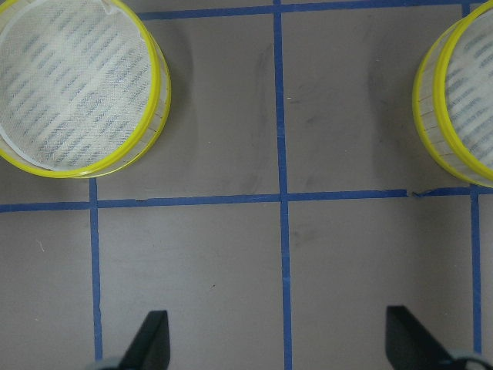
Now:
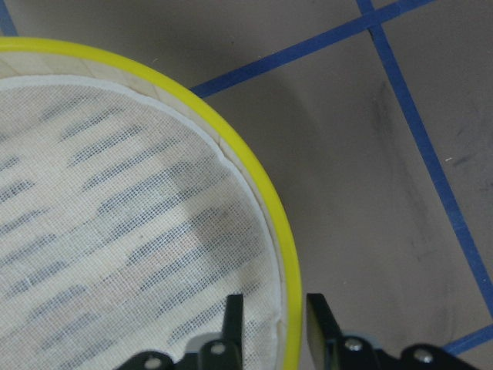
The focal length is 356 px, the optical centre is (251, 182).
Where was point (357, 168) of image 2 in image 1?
[239, 85]
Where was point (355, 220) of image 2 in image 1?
[227, 112]
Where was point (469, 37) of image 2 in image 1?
[326, 37]
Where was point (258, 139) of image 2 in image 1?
[193, 50]
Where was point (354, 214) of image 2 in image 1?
[228, 109]
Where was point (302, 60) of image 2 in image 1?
[231, 17]
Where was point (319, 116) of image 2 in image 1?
[229, 50]
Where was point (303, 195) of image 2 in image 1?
[205, 89]
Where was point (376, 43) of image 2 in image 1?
[274, 22]
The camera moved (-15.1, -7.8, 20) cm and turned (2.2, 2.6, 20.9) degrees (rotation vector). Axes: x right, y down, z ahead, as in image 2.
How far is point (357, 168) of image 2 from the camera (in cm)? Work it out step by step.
In image 1: (239, 85)
Lens distortion: small
Without the rotation = (239, 85) rotated by (-2.2, -2.6, -20.9) degrees = (192, 112)
Disparity in x = 192 − 357 = -165 px
Pixels from centre = 192 − 251 = -59 px
Depth = (focal length × move right − pixels from centre × move ahead) ÷ disparity = (356 × (-15.1) − (-59) × 20) ÷ (-165) = (-5375.6 − (-1180)) ÷ (-165) = -4195.6 ÷ (-165) = 25.4 cm
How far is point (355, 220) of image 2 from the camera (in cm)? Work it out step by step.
In image 1: (227, 112)
Lens distortion: small
Without the rotation = (227, 112) rotated by (-2.2, -2.6, -20.9) degrees = (190, 141)
Disparity in x = 190 − 355 = -165 px
Pixels from centre = 190 − 251 = -61 px
Depth = (focal length × move right − pixels from centre × move ahead) ÷ disparity = (356 × (-15.1) − (-61) × 20) ÷ (-165) = (-5375.6 − (-1220)) ÷ (-165) = -4155.6 ÷ (-165) = 25.2 cm
